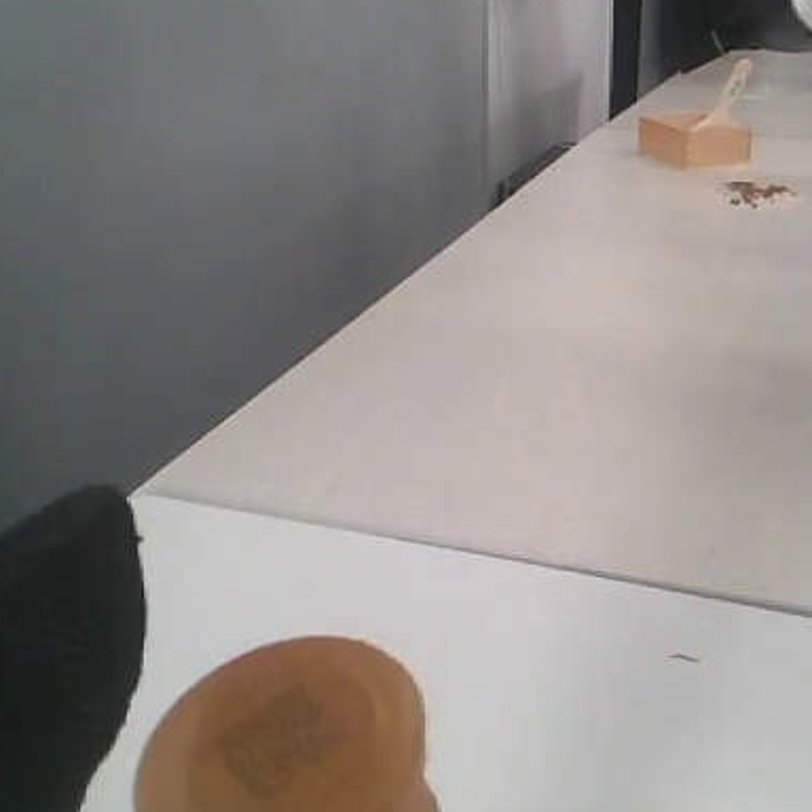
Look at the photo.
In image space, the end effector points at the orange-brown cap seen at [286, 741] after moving down.
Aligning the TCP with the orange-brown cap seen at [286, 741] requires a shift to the left.
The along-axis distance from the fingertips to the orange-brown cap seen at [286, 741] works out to 1.0 centimeters.
